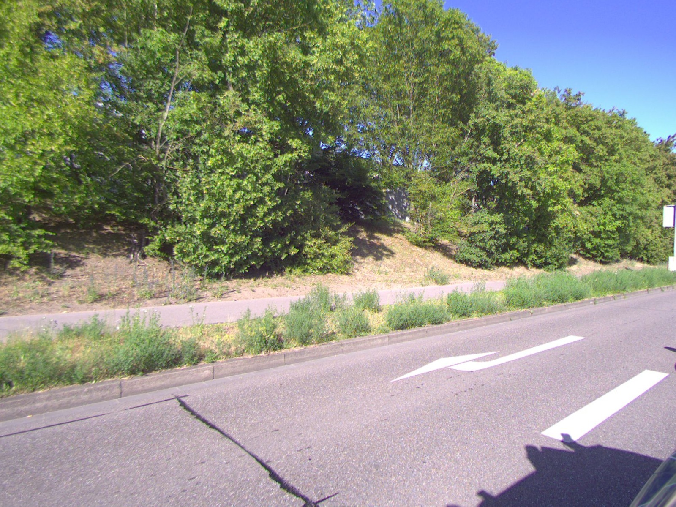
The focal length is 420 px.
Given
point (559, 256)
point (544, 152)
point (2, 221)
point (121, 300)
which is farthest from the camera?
point (559, 256)

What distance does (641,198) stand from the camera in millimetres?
26260

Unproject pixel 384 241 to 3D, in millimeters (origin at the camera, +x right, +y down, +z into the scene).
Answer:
(1969, -506, 17549)

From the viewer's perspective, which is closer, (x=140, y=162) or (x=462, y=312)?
(x=462, y=312)

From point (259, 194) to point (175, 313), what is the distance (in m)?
3.60

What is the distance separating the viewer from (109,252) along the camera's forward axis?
1026 centimetres

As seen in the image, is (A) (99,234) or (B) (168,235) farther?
(A) (99,234)

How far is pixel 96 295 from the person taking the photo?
27.2ft

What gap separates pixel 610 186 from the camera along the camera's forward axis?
27200mm

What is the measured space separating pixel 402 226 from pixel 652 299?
33.9ft

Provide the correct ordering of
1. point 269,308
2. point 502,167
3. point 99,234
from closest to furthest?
point 269,308
point 99,234
point 502,167

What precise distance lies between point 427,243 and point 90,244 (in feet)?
42.0

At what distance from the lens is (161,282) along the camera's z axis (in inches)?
379

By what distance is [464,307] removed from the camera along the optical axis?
8.52 metres

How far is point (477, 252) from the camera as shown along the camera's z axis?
18.1 meters

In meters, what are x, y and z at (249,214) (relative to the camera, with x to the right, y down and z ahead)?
(-2.20, -0.94, 10.49)

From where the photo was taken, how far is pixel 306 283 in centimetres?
1153

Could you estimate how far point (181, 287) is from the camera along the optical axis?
9494 mm

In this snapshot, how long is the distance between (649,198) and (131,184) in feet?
97.1

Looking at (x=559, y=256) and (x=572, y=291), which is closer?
(x=572, y=291)

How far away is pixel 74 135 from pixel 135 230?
3.14 meters

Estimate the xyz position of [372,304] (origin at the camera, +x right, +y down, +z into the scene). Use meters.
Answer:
(0.72, 1.03, 8.72)

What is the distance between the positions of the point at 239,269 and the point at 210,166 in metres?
2.61
